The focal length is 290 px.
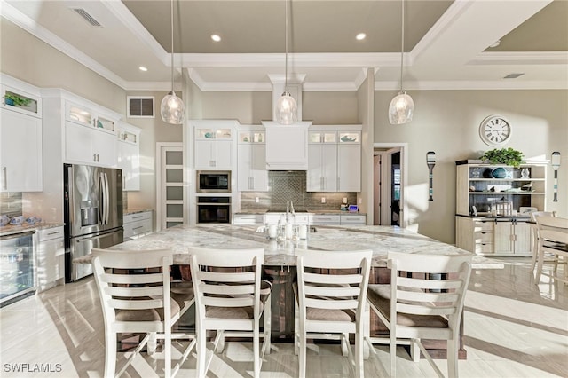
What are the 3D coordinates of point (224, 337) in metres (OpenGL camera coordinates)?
(-0.50, -1.25, -2.44)

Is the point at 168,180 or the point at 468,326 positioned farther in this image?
the point at 168,180

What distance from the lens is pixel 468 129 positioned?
5.74m

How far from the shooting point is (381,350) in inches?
91.4

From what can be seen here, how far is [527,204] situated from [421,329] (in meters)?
5.67

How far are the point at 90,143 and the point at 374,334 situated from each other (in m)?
4.47

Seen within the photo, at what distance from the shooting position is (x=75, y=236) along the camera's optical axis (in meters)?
3.90

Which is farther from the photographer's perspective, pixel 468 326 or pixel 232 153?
pixel 232 153

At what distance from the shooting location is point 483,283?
12.8 ft

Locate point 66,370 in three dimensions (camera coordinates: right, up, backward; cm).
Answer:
(-156, -130, -208)

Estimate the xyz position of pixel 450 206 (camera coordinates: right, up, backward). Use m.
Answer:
(3.28, -0.34, -5.73)

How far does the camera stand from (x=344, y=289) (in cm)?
173

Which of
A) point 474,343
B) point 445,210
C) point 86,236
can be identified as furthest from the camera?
point 445,210

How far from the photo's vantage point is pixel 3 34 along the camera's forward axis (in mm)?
3408

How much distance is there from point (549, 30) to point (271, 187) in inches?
193

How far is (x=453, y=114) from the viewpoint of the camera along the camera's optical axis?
5.73 meters

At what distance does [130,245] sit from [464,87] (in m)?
6.32

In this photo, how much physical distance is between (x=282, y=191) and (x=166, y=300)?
4233 mm

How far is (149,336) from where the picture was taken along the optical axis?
2.23m

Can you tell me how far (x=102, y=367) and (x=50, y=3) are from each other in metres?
3.84

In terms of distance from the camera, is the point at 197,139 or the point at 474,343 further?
the point at 197,139

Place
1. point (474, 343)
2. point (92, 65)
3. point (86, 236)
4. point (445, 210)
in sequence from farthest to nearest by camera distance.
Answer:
point (445, 210), point (92, 65), point (86, 236), point (474, 343)

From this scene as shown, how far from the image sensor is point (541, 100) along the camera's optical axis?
5.72m
